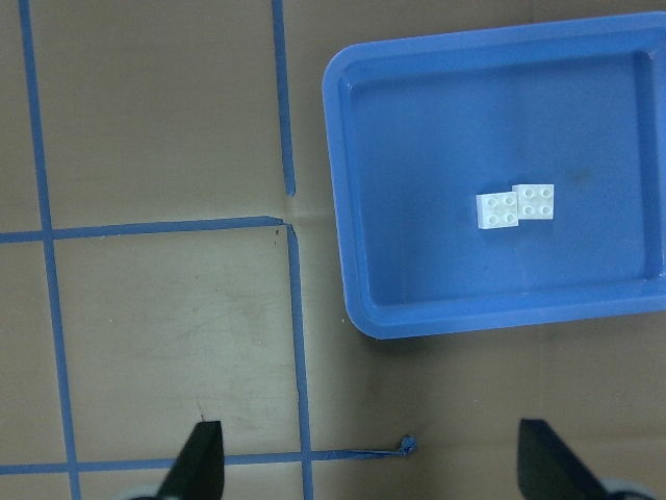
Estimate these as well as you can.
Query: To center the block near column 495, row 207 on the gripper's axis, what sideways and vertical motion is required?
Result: To line the gripper up with the block near column 495, row 207 in its own frame, it should move 13.3 centimetres right and 6.5 centimetres up.
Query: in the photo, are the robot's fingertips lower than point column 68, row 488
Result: No.
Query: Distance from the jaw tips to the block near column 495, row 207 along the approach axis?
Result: Approximately 29.6 centimetres.
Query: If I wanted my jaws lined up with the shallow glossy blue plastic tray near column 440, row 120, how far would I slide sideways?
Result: I'd say 8.5 centimetres right.
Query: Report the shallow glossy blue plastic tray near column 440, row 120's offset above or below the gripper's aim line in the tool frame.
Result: In the gripper's own frame, the vertical correction needed to align with the shallow glossy blue plastic tray near column 440, row 120 is 14.8 centimetres up.
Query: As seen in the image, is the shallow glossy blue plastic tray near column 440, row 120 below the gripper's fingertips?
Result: No.
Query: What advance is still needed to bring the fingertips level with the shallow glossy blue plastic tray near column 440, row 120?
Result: The shallow glossy blue plastic tray near column 440, row 120 is 31.7 centimetres ahead.
